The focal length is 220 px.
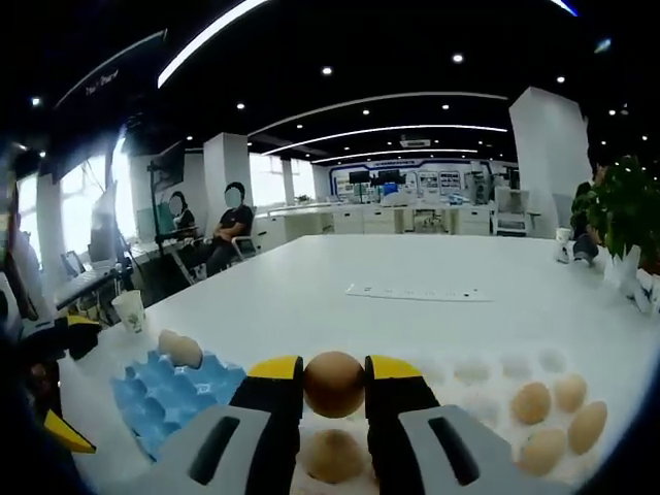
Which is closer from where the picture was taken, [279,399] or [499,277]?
[279,399]

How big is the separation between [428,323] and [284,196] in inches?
269.41

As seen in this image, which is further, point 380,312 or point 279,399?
point 380,312

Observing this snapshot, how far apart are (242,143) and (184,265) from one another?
11.534 ft

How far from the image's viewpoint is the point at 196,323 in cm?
35.9

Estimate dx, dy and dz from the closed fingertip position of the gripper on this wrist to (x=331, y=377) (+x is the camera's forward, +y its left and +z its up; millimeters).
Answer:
(-29, 12, -6)

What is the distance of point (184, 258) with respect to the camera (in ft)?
6.248

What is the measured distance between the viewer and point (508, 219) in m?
2.025

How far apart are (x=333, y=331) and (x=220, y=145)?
474.0cm

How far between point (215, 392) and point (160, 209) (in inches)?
69.45

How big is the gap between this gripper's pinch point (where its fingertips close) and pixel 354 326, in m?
0.212

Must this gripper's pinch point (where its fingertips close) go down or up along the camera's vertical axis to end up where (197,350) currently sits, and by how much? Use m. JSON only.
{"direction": "down", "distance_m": 0.057}

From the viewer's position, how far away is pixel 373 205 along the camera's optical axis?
274.4 centimetres

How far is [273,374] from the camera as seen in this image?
8.2 centimetres

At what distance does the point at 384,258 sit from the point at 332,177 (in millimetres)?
6325

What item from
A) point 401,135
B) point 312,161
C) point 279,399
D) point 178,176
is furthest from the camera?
point 312,161

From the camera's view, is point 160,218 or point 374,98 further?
point 374,98

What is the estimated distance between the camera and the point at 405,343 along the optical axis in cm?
27.1

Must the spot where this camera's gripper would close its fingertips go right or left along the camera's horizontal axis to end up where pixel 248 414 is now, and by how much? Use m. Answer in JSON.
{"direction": "left", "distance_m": 0.039}

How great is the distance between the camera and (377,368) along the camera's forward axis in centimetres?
8.9

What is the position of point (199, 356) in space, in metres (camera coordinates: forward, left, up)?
(0.204, 0.160, -0.120)

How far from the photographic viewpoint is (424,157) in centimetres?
584.5

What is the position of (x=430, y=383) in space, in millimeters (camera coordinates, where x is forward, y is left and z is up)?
(161, -88, -116)

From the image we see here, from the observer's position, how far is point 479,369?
15.7 cm

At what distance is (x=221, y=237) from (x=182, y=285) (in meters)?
0.678

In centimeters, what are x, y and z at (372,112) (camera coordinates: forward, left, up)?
(424.4, -90.7, 334.0)

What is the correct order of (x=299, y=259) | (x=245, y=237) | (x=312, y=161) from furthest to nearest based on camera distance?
(x=312, y=161) > (x=245, y=237) > (x=299, y=259)
